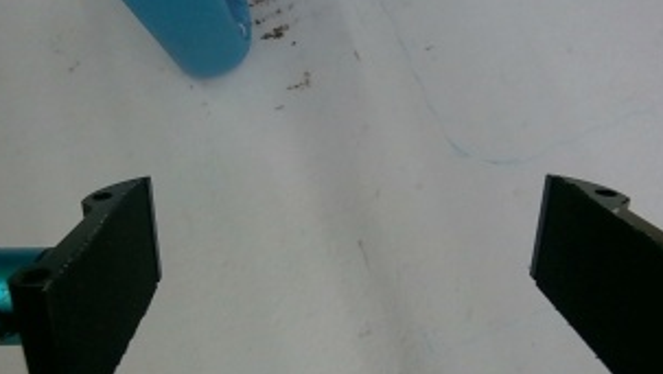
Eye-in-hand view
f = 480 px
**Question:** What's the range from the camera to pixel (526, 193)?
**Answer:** 25.5 cm.

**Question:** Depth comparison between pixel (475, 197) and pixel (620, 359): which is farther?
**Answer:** Pixel (475, 197).

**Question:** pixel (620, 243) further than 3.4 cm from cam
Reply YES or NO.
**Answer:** YES.

